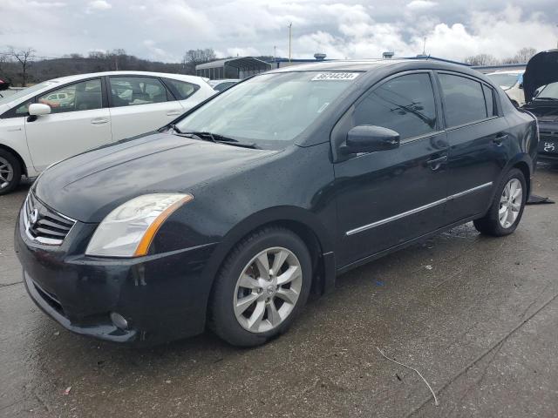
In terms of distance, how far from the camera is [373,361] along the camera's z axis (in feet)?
8.38

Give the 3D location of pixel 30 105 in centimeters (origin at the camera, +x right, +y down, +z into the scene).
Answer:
(-316, -132, 597)

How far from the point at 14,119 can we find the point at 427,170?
538 cm

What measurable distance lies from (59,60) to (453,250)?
1820cm

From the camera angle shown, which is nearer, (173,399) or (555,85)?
(173,399)

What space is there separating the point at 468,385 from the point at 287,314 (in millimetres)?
1027

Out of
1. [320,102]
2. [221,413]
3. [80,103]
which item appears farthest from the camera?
[80,103]

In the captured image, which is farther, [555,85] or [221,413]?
[555,85]

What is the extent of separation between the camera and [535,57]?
8039 mm

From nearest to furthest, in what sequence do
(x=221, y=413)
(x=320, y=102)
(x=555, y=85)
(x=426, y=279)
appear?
1. (x=221, y=413)
2. (x=320, y=102)
3. (x=426, y=279)
4. (x=555, y=85)

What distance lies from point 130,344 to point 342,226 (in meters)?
1.40

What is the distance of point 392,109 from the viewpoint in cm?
332

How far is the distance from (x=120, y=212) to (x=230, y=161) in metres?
0.68

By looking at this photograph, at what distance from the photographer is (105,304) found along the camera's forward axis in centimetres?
220

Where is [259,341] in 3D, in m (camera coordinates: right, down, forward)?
(-0.11, 0.75, 2.66)

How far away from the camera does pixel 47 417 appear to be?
213cm

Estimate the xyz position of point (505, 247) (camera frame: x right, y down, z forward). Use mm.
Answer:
(2096, 360, 4348)

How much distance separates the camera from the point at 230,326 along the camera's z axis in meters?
2.49

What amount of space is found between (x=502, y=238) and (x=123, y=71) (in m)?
5.55

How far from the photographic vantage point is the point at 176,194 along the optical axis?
2.32 meters

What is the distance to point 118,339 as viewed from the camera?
88.6 inches

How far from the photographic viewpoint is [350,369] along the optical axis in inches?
97.9

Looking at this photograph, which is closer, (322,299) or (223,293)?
(223,293)
